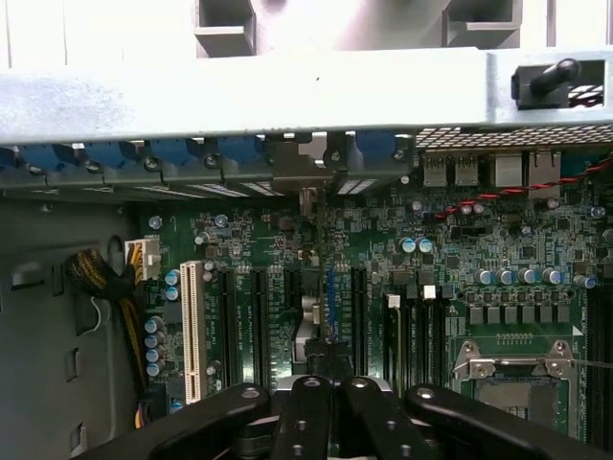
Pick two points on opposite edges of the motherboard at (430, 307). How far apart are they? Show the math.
Real size ≈ 27.4 cm
Opposite edges: (146, 302), (587, 310)
Apparent size = √((587 − 146)² + (310 − 302)²) = 441 px
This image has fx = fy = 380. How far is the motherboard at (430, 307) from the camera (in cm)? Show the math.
Depth = focal length × real size / apparent size = 380 × 27.4 / 441 = 23.6 cm
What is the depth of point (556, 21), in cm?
24.2
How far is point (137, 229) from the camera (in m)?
0.236
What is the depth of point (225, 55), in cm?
23.1
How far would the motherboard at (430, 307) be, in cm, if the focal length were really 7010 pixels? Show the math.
Depth = focal length × real size / apparent size = 7010 × 27.4 / 441 = 435.5 cm
